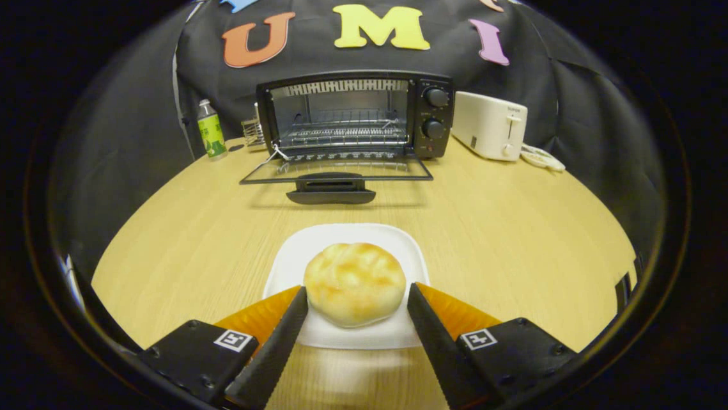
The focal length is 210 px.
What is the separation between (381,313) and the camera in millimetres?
123

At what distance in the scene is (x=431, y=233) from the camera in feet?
0.73

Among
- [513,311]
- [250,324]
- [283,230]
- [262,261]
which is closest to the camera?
[250,324]

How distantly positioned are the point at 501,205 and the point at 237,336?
0.33 metres

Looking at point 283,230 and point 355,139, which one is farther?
point 355,139

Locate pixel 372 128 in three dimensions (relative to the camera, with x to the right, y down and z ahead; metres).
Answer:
(0.021, -0.208, 0.469)

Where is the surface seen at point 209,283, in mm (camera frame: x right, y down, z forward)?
(-161, 91, 160)

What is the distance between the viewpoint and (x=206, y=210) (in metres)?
0.27

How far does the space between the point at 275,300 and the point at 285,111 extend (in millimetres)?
394

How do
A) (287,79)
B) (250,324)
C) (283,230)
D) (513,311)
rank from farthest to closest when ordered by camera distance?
(287,79) → (283,230) → (513,311) → (250,324)

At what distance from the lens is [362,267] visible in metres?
0.14

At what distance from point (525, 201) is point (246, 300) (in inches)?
16.02

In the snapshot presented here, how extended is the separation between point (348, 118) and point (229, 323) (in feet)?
1.80

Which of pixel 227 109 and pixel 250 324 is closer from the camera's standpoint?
pixel 250 324

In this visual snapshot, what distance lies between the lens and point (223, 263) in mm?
183

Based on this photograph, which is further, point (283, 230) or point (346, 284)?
point (283, 230)

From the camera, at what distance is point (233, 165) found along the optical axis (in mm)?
420

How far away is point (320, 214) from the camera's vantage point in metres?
0.25

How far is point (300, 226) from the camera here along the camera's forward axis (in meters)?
0.23

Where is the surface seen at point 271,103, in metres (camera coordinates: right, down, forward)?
(-0.158, -0.206, 0.300)

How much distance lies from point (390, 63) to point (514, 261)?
0.73 metres

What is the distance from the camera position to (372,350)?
11.5 centimetres

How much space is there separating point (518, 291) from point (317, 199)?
0.26 m
